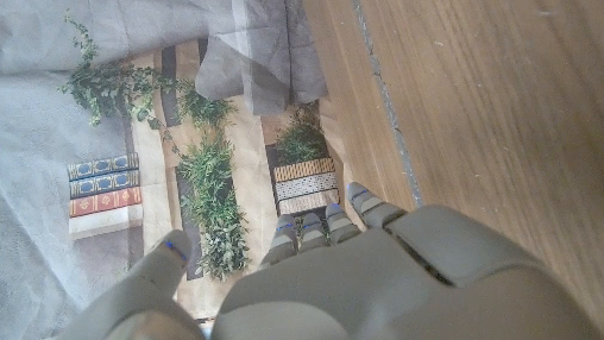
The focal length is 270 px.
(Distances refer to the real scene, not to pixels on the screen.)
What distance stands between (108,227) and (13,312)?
20.7cm

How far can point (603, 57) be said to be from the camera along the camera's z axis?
0.094m

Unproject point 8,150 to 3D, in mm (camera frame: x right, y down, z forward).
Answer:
(-593, -35, 539)

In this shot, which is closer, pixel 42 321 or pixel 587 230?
pixel 587 230

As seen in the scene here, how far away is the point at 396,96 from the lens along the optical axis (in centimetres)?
25.5

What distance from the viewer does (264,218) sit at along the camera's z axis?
1.658ft

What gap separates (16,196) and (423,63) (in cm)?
73.8

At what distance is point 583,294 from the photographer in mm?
120

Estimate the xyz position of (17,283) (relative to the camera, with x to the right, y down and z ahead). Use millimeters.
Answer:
(-525, 194, 482)

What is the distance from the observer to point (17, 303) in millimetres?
474

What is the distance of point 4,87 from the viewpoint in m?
0.551

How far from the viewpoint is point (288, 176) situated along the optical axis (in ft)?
1.701

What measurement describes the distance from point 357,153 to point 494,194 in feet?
0.973

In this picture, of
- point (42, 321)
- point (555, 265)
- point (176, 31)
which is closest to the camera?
point (555, 265)

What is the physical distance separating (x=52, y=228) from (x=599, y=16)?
0.727m

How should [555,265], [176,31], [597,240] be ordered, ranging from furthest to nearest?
[176,31] > [555,265] > [597,240]

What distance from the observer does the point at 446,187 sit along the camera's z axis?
0.209 m

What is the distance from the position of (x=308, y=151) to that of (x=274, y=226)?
150 millimetres

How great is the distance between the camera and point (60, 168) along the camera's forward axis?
0.528 m

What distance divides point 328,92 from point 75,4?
588 mm

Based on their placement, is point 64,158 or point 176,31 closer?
point 64,158

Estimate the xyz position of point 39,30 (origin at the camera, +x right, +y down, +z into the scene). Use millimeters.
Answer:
(-580, -283, 601)
